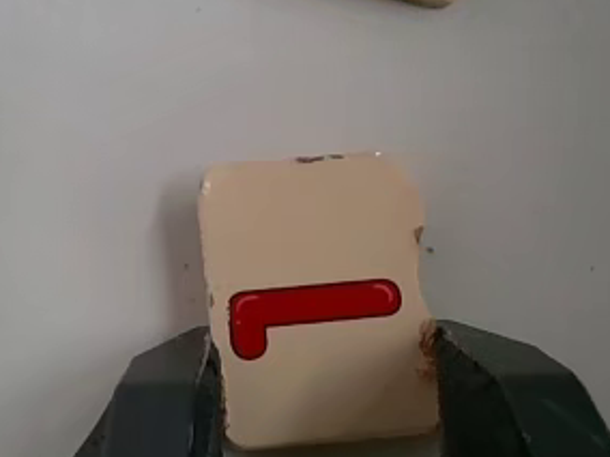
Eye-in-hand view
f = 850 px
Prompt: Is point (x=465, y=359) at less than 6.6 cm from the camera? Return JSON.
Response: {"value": false}

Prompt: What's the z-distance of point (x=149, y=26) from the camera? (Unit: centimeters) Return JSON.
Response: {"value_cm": 12.1}

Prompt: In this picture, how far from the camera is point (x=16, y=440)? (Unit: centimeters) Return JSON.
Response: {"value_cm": 9.6}

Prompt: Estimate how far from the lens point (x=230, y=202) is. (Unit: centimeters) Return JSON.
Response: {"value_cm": 10.2}

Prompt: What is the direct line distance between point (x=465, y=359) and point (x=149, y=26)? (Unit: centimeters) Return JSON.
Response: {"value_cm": 6.6}

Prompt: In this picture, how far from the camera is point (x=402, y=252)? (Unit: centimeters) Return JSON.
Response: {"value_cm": 10.1}

